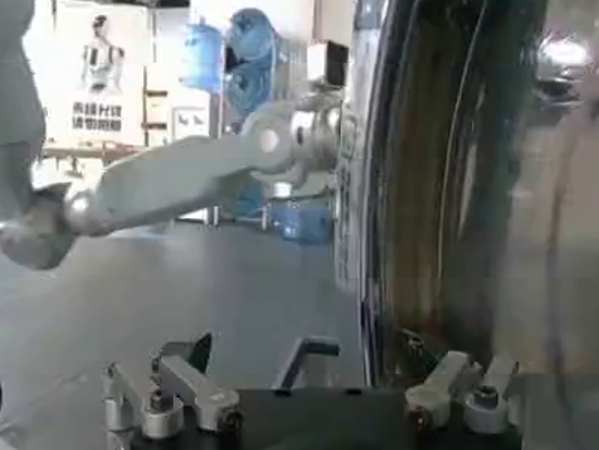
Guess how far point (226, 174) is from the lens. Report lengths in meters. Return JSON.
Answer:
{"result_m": 0.527}
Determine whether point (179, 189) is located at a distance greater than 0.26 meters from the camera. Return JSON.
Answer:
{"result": true}
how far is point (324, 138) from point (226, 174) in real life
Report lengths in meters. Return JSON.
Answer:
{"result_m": 0.116}
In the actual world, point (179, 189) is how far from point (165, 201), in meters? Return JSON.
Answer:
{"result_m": 0.022}
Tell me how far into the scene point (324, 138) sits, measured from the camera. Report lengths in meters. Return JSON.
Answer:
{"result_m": 0.483}
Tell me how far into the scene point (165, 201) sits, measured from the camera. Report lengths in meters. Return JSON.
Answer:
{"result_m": 0.540}
